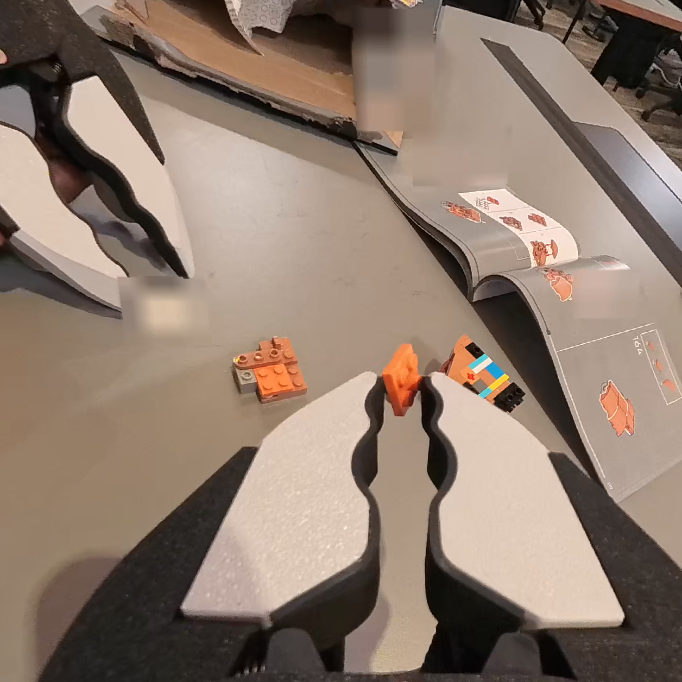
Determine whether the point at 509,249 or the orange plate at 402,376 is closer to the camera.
orange plate at 402,376
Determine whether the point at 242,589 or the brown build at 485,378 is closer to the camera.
point at 242,589
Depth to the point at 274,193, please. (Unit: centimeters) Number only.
34.3
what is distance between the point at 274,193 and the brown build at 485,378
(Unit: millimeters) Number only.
207
